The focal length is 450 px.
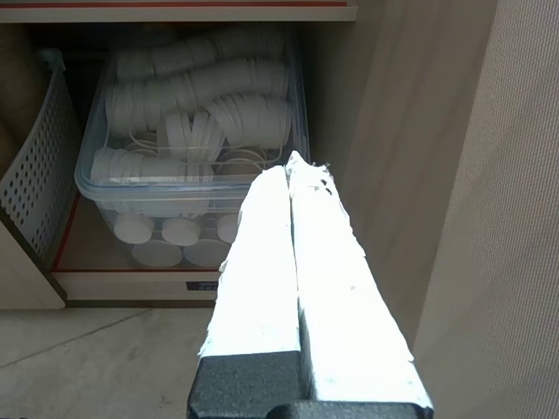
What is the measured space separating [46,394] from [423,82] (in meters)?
0.710

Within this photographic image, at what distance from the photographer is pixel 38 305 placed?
0.702 meters

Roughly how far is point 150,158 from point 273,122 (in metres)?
0.192

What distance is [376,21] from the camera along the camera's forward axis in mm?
371

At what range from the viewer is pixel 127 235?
65.1cm

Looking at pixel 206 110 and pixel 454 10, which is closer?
pixel 454 10

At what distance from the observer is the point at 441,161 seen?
0.276m

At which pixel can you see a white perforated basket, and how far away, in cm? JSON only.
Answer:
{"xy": [38, 158], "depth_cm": 65.9}

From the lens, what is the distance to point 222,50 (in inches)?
28.99

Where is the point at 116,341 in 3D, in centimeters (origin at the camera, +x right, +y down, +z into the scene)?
(-27.7, 22.4, 73.9)

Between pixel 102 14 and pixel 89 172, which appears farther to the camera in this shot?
pixel 89 172

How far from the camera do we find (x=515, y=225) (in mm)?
216

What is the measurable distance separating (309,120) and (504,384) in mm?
505

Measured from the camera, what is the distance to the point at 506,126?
0.695 feet

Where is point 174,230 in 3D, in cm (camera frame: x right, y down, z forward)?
(-15.6, 3.1, 65.3)

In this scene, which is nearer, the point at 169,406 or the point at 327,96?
the point at 327,96

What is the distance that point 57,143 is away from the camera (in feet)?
2.390

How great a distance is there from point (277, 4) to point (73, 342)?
2.043 feet
